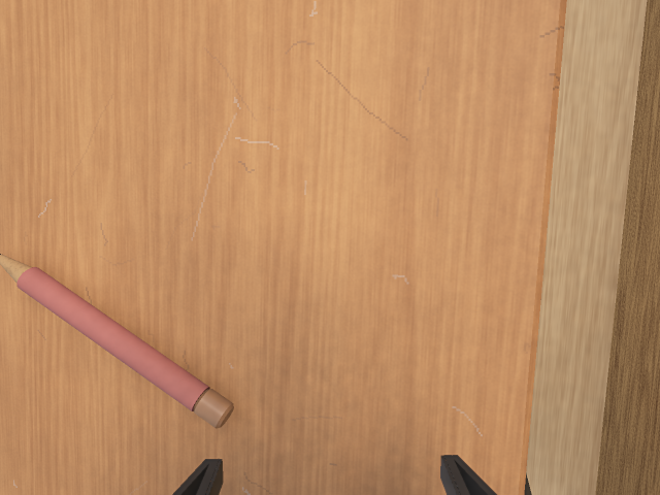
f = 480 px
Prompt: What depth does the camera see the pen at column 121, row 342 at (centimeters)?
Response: Maybe 16.4 centimeters.

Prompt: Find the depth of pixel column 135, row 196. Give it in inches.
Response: The camera is 6.6 inches from pixel column 135, row 196.

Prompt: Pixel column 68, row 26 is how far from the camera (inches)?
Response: About 6.6 inches.

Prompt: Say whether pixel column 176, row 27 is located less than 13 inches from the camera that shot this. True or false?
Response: True

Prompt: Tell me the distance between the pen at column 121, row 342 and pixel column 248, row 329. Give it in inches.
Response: 1.7 inches or so.

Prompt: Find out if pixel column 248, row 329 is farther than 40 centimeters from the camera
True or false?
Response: False

